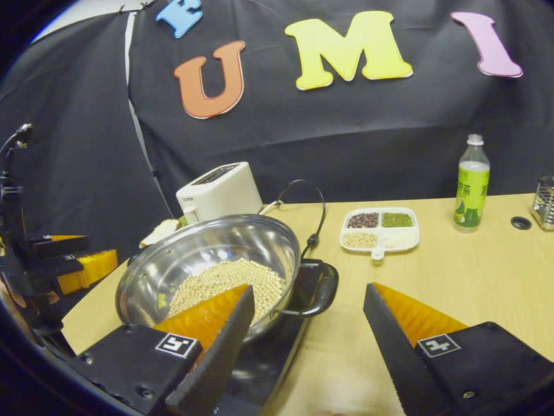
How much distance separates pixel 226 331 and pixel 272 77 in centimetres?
74.5

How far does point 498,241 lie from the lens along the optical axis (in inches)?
10.61

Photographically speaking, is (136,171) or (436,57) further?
(136,171)

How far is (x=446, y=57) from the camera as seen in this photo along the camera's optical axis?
369mm

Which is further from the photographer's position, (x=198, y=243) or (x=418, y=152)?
(x=418, y=152)

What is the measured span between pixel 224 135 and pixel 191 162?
189 mm

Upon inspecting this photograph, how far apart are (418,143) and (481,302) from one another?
0.512 metres

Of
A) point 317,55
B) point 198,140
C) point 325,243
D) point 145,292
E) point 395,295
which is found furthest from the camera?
point 198,140

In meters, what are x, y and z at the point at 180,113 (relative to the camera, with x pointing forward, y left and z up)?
(0.729, 0.373, 0.391)

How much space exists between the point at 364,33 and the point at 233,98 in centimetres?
49.1

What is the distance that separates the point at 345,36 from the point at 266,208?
64.6 centimetres

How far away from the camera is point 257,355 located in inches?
8.14

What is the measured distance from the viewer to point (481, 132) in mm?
420

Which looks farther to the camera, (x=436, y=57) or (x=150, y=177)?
(x=150, y=177)

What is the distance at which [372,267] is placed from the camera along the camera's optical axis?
349mm

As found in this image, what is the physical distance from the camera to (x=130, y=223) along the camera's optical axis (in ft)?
2.826

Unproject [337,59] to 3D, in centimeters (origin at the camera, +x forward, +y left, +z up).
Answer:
(52.0, -16.1, 49.5)

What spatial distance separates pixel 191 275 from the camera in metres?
0.339

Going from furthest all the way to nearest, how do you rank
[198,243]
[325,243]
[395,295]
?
[325,243], [198,243], [395,295]

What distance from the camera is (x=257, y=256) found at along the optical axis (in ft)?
1.095

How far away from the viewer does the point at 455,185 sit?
53.2 cm

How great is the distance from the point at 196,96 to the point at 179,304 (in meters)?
0.737

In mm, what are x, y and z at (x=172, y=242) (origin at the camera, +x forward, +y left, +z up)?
(354, 178, -66)
